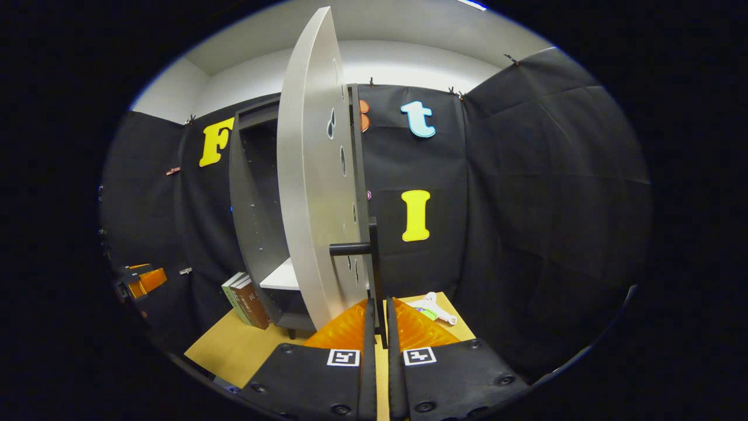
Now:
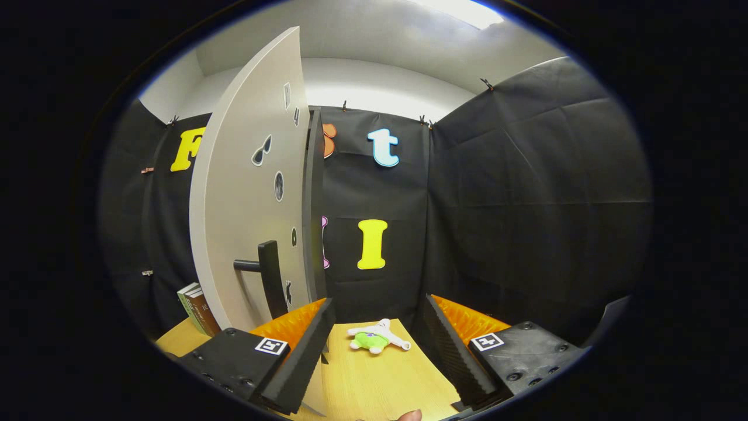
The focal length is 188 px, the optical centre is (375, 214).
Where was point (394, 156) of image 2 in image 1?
[430, 127]
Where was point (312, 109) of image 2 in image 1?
[349, 85]
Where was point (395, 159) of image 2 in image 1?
[431, 130]
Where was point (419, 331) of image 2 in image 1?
[462, 305]
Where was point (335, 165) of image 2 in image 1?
[373, 139]
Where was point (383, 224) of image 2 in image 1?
[426, 195]
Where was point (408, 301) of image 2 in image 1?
[452, 273]
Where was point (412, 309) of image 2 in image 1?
[454, 281]
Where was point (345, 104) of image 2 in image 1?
[371, 81]
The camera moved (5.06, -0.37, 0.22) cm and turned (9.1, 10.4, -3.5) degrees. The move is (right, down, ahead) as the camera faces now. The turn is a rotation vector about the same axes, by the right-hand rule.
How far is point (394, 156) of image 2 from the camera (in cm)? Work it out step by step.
Same point in image 1: (430, 127)
Lens distortion: too large to triangulate
Depth by eye ≈ 103.5 cm
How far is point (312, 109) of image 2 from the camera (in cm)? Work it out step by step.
Same point in image 1: (349, 85)
Lens distortion: too large to triangulate
Depth by eye ≈ 40.9 cm
